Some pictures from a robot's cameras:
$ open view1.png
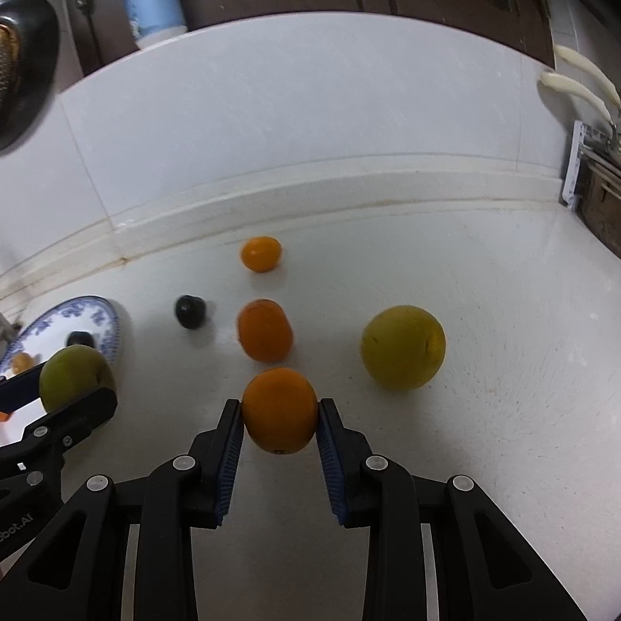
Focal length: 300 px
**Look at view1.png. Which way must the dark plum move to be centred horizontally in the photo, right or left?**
right

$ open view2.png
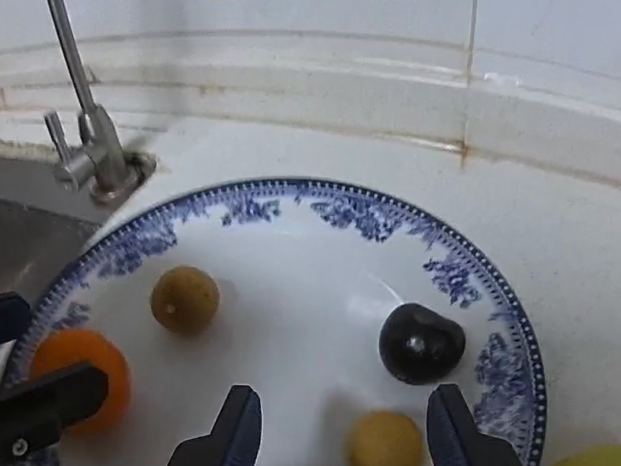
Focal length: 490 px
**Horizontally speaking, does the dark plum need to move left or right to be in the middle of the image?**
left

